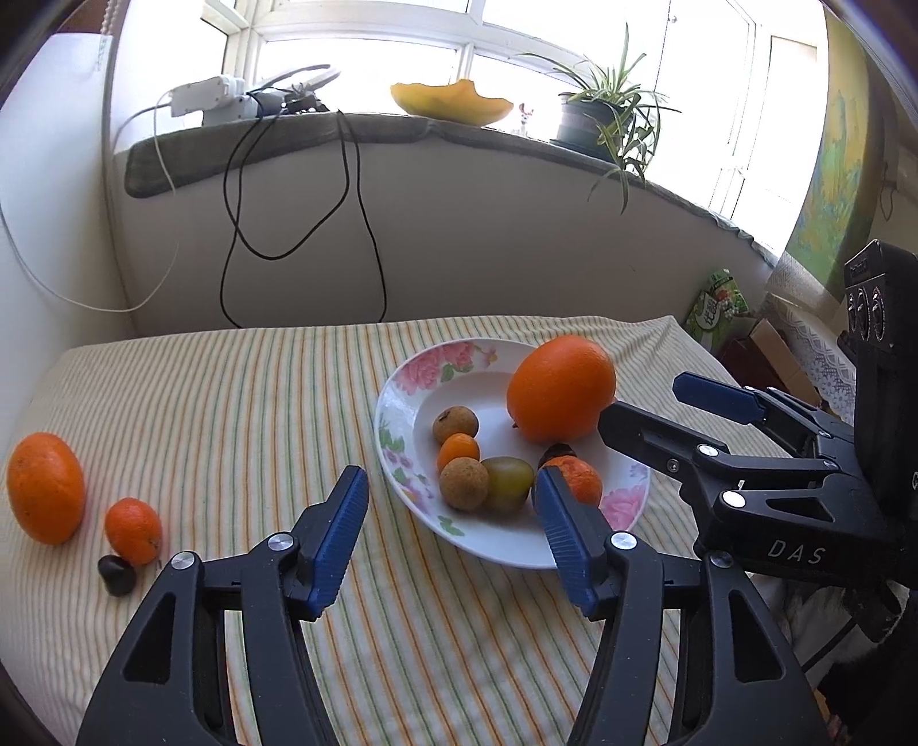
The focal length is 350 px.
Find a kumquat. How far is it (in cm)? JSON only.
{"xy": [458, 452], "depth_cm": 18.8}
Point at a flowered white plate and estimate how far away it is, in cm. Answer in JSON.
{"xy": [396, 414], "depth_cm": 20.3}
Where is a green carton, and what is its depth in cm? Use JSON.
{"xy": [718, 310], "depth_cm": 64.7}
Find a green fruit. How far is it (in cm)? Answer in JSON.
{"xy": [506, 484], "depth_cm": 17.6}
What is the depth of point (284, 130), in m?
0.302
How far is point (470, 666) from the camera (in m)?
0.123
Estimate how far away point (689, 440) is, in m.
0.101
